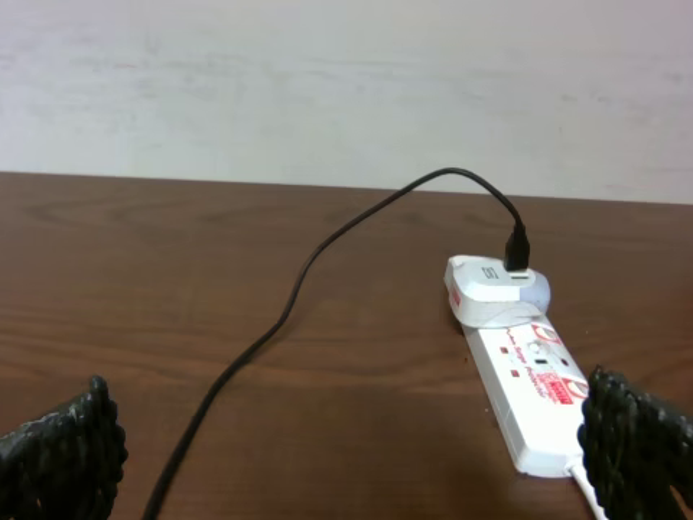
Laterally, the socket located at <536, 379> lies away from the gripper tips by 12.4 cm to the right.
The axial distance from the jaws to the socket located at <536, 379> is 17.1 cm.
